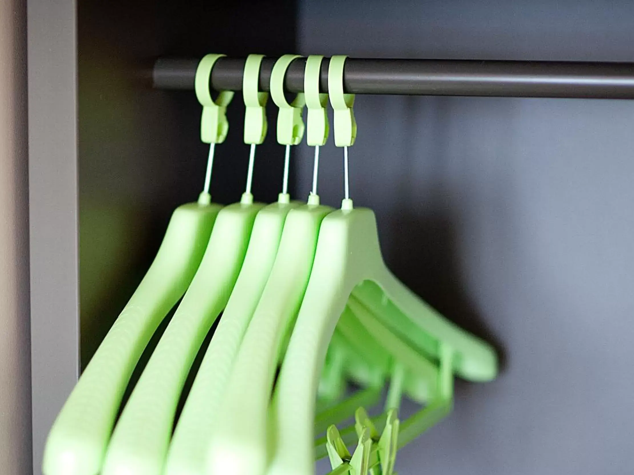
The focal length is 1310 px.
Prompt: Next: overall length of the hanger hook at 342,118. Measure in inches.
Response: The physical length of the hanger hook at 342,118 comes to roughly 4.0 inches.

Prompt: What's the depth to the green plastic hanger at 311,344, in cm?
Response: The green plastic hanger at 311,344 lies at roughly 76.4 centimetres from the camera.

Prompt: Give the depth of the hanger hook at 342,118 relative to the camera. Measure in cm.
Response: The camera is separated from the hanger hook at 342,118 by 85.7 centimetres.

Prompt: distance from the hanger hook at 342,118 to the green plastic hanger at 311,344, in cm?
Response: The hanger hook at 342,118 and the green plastic hanger at 311,344 sit about 17.4 centimetres from each other.

